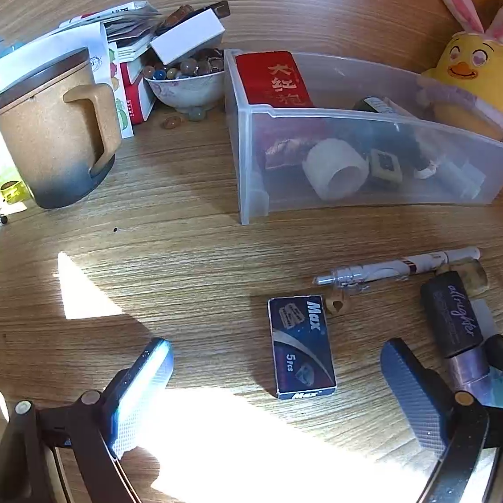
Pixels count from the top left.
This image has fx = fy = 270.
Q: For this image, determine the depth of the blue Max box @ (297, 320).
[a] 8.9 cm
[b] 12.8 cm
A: b
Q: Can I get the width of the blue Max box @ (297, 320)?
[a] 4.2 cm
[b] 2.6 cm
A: b
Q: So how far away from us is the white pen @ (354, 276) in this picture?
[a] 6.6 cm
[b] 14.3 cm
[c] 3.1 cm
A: b
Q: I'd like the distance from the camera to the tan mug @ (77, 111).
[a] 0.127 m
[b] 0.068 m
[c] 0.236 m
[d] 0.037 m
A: a
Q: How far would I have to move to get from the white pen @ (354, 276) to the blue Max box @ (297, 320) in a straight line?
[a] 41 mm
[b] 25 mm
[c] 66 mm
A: a
